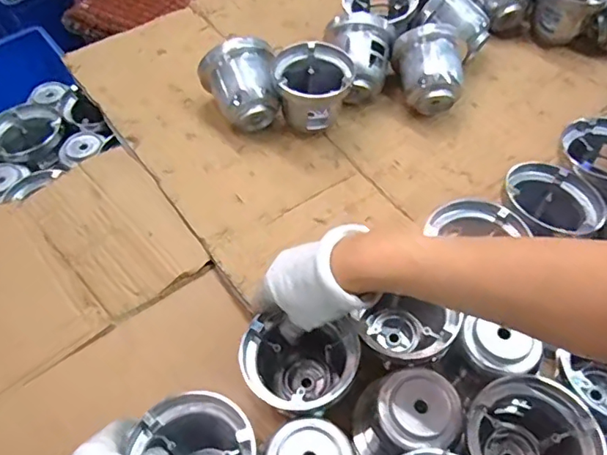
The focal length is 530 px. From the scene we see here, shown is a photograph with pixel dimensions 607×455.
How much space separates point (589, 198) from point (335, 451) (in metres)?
0.351

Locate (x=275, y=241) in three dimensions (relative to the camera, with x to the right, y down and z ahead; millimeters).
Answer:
(-30, 15, 566)

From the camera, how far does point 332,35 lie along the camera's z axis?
66.4 cm

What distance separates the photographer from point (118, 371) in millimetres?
487

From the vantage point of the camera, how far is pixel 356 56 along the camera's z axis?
648mm

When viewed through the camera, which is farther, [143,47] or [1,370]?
[143,47]

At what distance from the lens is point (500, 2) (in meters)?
0.715

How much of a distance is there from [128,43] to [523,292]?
2.116 ft

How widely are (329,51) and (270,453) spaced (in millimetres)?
444

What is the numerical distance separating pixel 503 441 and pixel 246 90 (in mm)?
440

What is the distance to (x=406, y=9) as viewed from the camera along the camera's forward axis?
688mm

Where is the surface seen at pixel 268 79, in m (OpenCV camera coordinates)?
(-0.040, -0.171, 0.611)

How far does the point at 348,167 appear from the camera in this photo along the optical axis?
0.628 metres

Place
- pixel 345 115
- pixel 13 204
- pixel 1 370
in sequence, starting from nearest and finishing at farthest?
pixel 1 370, pixel 13 204, pixel 345 115

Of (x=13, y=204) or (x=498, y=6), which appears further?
(x=498, y=6)

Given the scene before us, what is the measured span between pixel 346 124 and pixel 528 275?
15.56 inches

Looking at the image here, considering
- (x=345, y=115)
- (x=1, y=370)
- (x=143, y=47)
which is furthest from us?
(x=143, y=47)

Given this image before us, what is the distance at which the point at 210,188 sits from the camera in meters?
0.599

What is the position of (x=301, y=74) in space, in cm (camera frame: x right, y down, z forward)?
(-0.2, -18.9, 65.2)

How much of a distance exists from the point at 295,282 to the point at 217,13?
0.544m

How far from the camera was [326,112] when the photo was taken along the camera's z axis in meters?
0.617

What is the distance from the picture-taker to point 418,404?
0.398 m

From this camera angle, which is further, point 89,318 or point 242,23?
point 242,23
